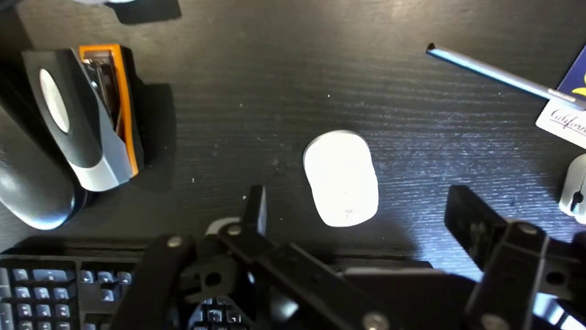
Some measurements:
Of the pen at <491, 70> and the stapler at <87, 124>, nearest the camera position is the stapler.
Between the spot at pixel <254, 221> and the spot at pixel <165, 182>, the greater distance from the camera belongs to the spot at pixel <165, 182>.
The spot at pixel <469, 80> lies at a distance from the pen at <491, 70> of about 20 millimetres.
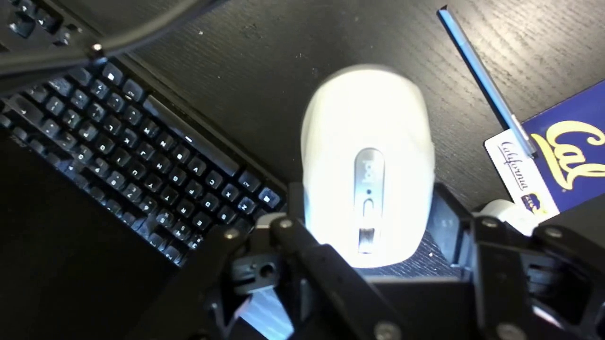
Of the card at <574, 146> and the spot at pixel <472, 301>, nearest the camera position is the spot at pixel <472, 301>.
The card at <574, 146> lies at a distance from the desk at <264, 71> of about 291 millimetres.
